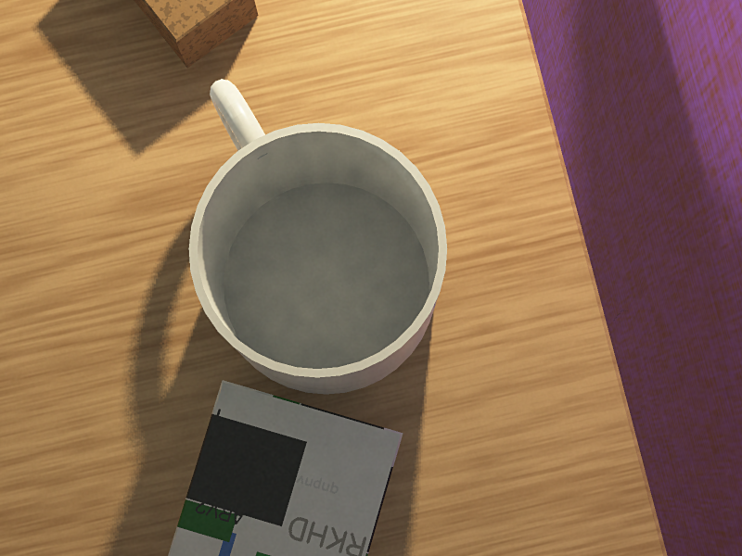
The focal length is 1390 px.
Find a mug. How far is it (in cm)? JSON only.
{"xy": [316, 251], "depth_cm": 57.7}
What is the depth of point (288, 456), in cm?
54.1
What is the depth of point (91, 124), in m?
0.590
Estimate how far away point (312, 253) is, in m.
0.577
